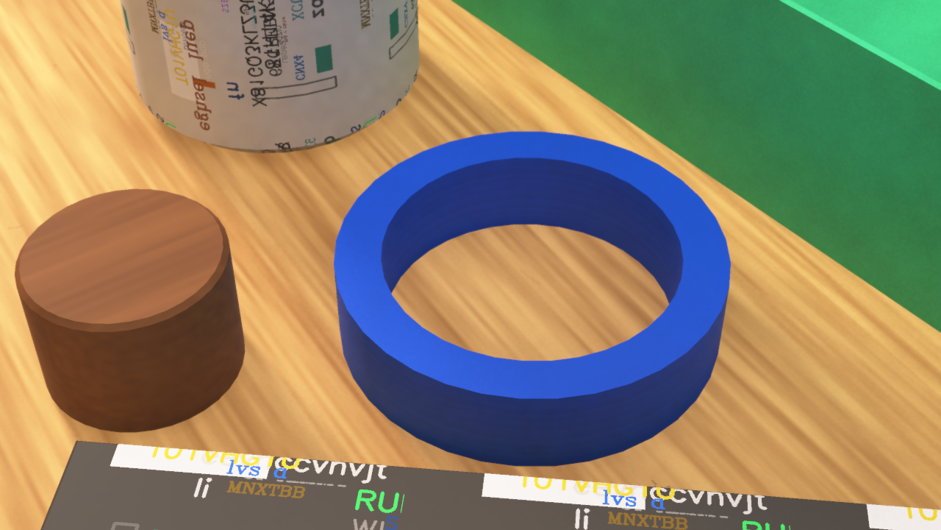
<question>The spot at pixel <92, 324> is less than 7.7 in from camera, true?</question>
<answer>No</answer>
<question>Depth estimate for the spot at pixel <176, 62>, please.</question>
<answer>~15.9 in</answer>
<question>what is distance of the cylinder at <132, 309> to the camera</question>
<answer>~12.7 in</answer>
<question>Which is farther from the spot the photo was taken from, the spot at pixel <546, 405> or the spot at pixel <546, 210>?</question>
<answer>The spot at pixel <546, 210></answer>
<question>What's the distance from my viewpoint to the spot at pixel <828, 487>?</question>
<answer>~13.1 in</answer>
